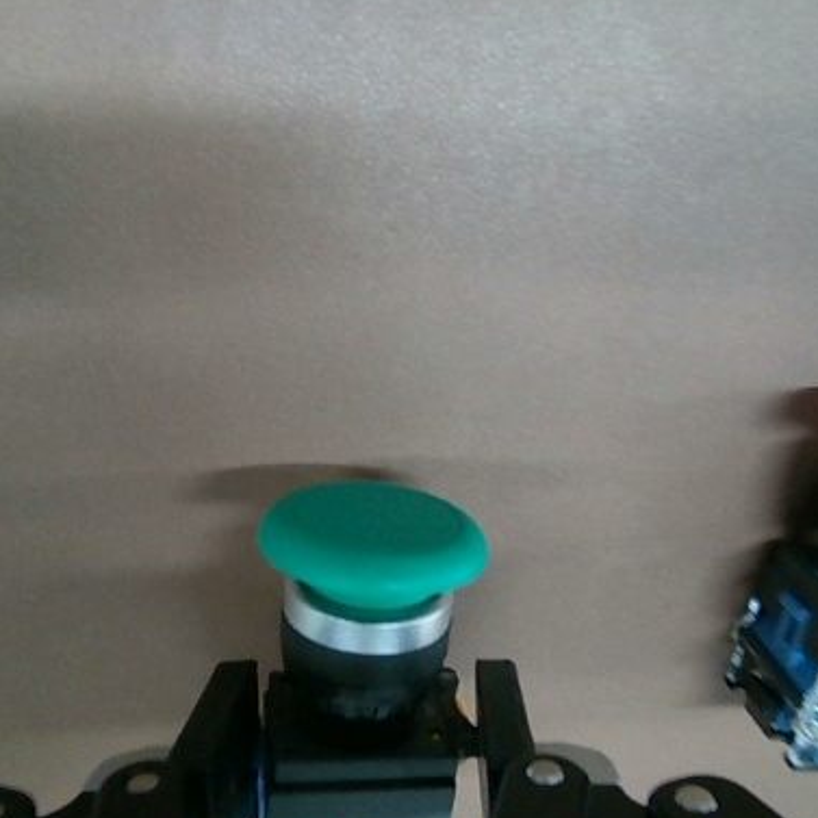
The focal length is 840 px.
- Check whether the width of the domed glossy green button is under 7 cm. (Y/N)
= Y
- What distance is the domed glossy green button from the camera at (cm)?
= 13.0
